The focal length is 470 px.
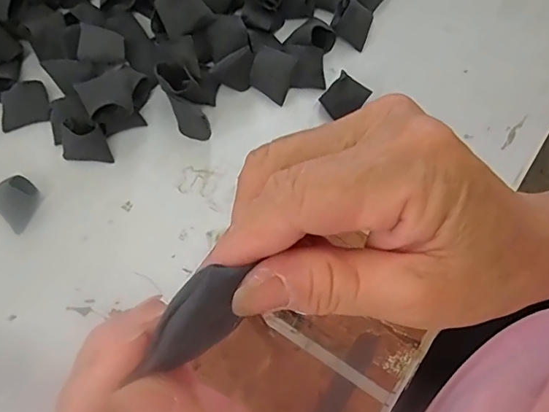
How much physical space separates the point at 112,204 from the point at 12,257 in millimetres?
90

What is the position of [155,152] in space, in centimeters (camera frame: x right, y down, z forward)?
(-10.5, -4.5, 43.4)

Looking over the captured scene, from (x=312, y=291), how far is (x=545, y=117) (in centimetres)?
40.6

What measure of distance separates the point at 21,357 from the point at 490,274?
361 millimetres

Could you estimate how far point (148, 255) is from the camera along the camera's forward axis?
39.2cm

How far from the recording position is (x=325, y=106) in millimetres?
433

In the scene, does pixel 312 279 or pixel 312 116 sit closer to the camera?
pixel 312 279

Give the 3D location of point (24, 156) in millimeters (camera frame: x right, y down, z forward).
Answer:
(-217, -41, 428)

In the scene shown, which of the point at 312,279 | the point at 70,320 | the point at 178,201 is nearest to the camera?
the point at 312,279

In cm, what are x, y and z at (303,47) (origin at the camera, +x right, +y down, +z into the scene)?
(2.7, -14.1, 44.2)

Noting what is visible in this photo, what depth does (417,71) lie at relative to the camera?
1.526 feet

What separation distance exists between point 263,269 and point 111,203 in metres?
0.31

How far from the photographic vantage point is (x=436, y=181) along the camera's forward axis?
117 mm

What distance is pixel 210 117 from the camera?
444 millimetres

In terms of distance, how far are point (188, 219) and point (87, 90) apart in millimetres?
131

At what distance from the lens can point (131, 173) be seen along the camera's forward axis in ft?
1.39

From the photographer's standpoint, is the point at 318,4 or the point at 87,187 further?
the point at 318,4

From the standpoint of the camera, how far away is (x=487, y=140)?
0.43 meters

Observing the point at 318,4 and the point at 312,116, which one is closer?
the point at 312,116

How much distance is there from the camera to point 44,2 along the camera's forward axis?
1.546ft

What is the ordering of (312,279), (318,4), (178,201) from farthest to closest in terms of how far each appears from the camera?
(318,4) > (178,201) > (312,279)

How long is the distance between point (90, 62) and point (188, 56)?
8.5 centimetres

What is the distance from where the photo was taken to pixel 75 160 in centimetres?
42.5
